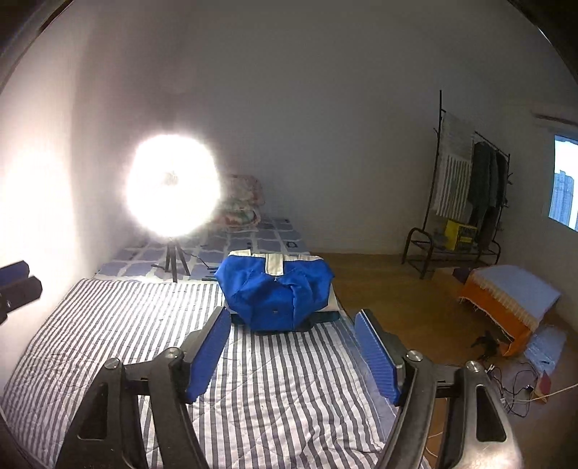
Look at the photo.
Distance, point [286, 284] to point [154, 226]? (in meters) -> roughly 0.517 metres
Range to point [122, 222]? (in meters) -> roughly 0.994 metres
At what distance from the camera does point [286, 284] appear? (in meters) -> roughly 0.624 metres
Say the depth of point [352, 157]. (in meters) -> roughly 1.704 metres
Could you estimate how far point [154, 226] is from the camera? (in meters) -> roughly 0.692 metres
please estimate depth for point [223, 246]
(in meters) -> roughly 1.087 metres
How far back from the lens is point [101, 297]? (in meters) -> roughly 0.552 metres
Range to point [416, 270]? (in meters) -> roughly 1.836 metres
